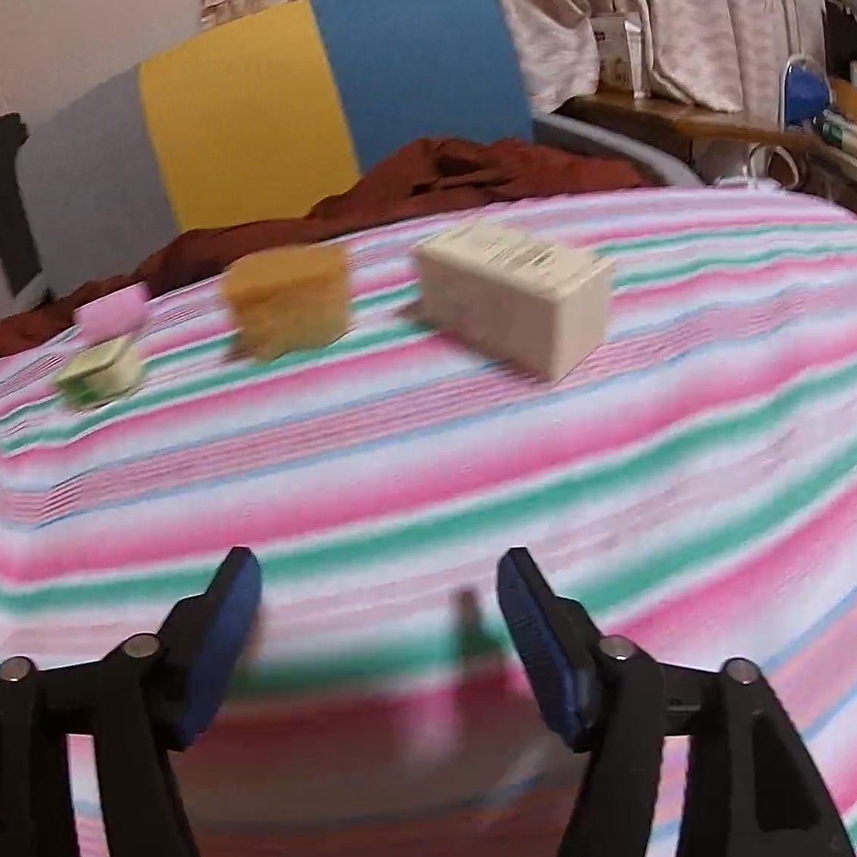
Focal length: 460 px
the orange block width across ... 6.9 cm
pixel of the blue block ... no blue block in view
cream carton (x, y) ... (512,296)
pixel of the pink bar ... (113,311)
